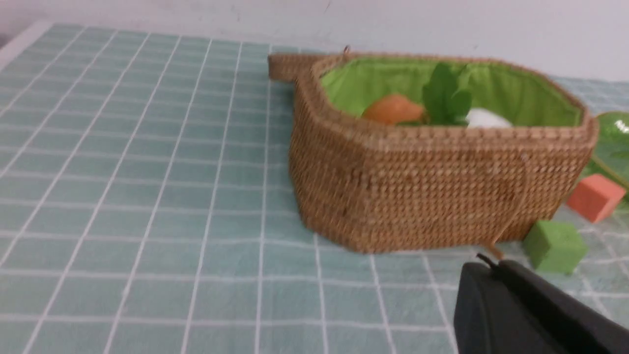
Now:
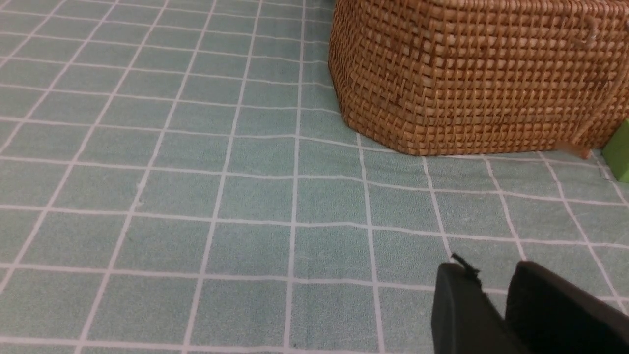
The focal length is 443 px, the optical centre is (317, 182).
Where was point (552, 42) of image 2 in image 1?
[464, 171]
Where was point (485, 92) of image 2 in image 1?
[415, 206]
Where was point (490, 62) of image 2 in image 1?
[416, 186]
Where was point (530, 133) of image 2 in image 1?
[459, 232]
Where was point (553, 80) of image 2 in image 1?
[470, 196]
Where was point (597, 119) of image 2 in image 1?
[514, 220]
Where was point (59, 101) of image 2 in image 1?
[50, 214]
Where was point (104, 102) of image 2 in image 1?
[91, 214]
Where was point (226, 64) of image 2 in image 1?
[199, 171]
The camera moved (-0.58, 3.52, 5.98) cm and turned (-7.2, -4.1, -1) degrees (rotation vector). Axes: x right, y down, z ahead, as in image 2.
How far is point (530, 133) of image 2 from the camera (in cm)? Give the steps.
In image 1: (459, 232)
Lens distortion: small
Without the rotation = (459, 232) rotated by (7.2, 4.1, 1) degrees = (493, 179)
Disparity in y = 179 - 133 = 46 px
Pixels from centre = 179 - 182 = -3 px
Depth = (focal length * move down - pixels from centre * move ahead) / disparity = (443 * 3.52 - (-3) * 5.98) / 46 = (1559.36 - (-17.94)) / 46 = 1577.3 / 46 = 34.3 cm
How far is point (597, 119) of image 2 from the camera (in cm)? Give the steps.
In image 1: (514, 220)
Lens distortion: small
Without the rotation = (514, 220) rotated by (7.2, 4.1, 1) degrees = (552, 168)
Disparity in y = 168 - 119 = 49 px
Pixels from centre = 168 - 182 = -14 px
Depth = (focal length * move down - pixels from centre * move ahead) / disparity = (443 * 3.52 - (-14) * 5.98) / 49 = (1559.36 - (-83.72)) / 49 = 1643.08 / 49 = 33.5 cm
